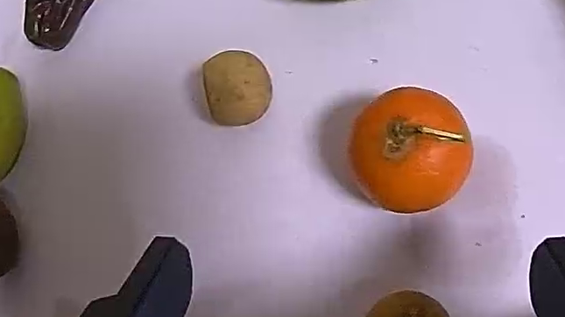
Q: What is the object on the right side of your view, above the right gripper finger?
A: It is a round orange fruit with a stem, which looks like an orange.
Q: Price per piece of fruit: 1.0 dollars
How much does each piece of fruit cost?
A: Each piece of fruit costs 1.0 dollars.
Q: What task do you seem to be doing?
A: Picking up fruit
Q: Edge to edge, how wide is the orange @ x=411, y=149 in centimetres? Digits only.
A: 3.5
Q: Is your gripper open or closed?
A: Open
